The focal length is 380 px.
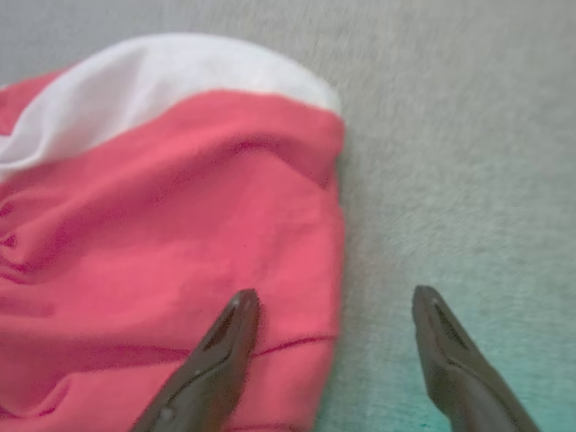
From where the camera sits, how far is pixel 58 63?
214mm

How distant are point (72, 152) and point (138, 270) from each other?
0.143 feet

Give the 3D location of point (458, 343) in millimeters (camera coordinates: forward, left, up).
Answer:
(82, -39, -29)

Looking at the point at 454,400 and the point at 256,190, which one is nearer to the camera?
the point at 454,400

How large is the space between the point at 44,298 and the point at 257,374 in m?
0.070

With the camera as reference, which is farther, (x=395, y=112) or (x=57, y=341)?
(x=395, y=112)

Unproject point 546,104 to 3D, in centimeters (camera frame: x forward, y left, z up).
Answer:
(13.9, -9.7, 4.2)

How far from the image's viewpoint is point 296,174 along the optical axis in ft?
0.374

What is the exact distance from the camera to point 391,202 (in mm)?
133

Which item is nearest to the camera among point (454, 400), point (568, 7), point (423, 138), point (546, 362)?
point (454, 400)

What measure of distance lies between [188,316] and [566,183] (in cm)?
12.9

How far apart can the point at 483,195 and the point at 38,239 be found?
0.141 metres

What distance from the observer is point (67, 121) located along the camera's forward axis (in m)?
0.126

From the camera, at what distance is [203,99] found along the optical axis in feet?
0.390

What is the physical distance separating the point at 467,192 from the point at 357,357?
68 mm

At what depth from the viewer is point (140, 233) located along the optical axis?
118 millimetres

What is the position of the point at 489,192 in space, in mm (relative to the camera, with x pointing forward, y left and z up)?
(127, -69, 8)

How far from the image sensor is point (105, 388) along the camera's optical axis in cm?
9.7

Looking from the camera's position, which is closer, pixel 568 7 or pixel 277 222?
pixel 277 222

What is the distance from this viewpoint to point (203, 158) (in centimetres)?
11.3

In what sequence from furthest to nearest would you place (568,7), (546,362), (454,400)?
(568,7) → (546,362) → (454,400)

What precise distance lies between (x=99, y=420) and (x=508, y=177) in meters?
0.144

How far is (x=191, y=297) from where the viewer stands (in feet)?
0.345
